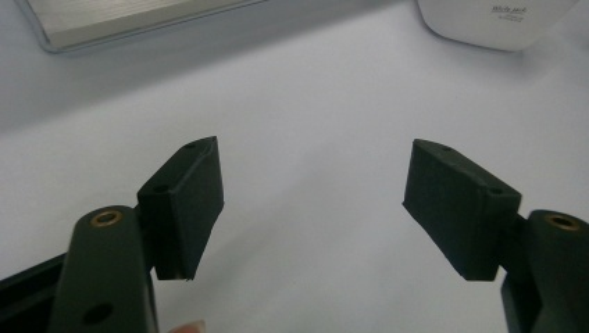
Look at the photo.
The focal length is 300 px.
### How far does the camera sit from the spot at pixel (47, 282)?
6 cm

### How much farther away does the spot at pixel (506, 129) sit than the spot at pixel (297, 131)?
4 cm

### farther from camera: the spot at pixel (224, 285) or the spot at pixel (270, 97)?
The spot at pixel (270, 97)

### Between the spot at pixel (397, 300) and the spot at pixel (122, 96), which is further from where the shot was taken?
The spot at pixel (122, 96)

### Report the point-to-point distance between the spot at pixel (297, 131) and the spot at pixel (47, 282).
14 cm

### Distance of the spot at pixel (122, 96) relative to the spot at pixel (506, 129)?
26 cm

